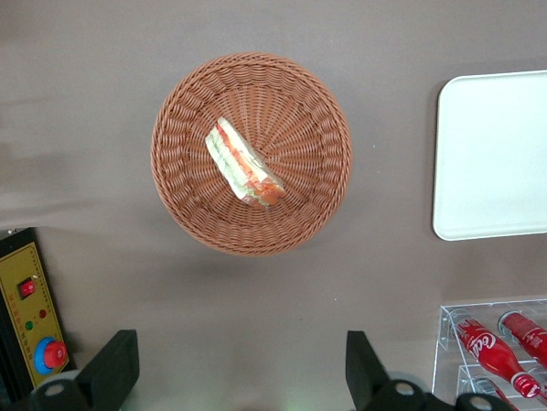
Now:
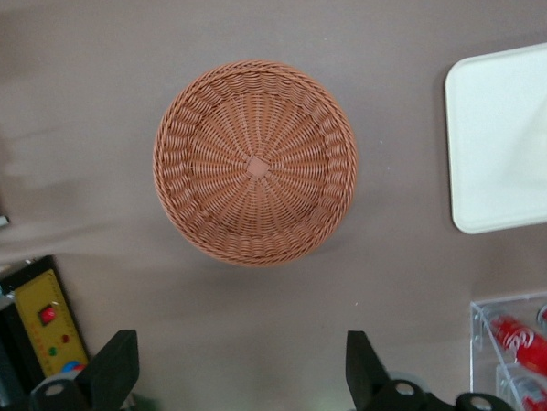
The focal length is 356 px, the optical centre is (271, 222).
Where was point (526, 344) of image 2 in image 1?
[488, 347]
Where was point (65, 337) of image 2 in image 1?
[42, 312]
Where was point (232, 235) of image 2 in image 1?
[223, 223]
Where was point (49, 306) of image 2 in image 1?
[29, 279]
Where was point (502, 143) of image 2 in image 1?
[485, 159]
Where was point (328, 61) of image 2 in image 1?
[333, 63]
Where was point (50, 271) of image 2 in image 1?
[32, 244]
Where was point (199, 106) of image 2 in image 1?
[203, 93]
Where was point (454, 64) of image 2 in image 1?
[449, 80]
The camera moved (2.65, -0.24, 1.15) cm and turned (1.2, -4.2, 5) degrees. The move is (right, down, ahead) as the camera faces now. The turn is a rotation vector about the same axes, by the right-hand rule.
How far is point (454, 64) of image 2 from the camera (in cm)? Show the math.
Same point in image 1: (449, 80)
Lens distortion: small
Corrected for the turn = (449, 80) rotated by (-1.2, 4.2, -5) degrees = (468, 67)
Disparity in x = 468 - 454 = 14 px
Pixels from centre = 468 - 271 = 197 px
Depth = (focal length · move right - pixels from centre · move ahead) / disparity = (356 · 2.65 - 197 · 1.15) / 14 = (943.4 - 226.55) / 14 = 716.85 / 14 = 51.2 cm
